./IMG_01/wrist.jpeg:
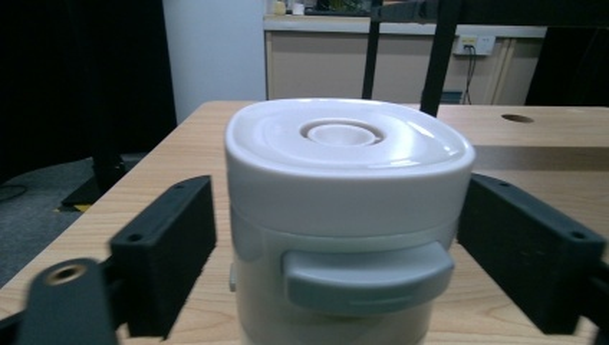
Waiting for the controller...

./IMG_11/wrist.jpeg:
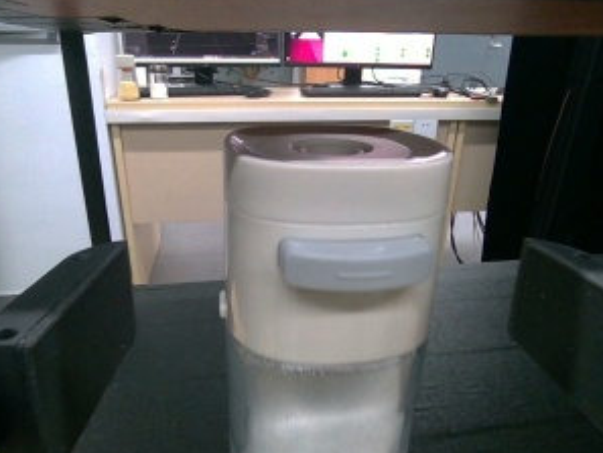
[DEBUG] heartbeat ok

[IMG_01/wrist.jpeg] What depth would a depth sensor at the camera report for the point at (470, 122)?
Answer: The depth is 507mm.
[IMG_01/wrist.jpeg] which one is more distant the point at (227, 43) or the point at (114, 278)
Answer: The point at (227, 43), it's more distant.
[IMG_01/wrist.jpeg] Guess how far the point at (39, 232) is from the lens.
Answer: The camera is 1195mm from the point at (39, 232).
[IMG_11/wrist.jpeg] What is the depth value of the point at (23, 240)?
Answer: That's 1492mm.
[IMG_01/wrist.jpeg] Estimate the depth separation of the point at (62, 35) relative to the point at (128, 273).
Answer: The point at (62, 35) sits 1126mm further back.
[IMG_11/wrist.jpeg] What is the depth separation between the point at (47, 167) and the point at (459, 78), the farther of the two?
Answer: 402mm more distance.
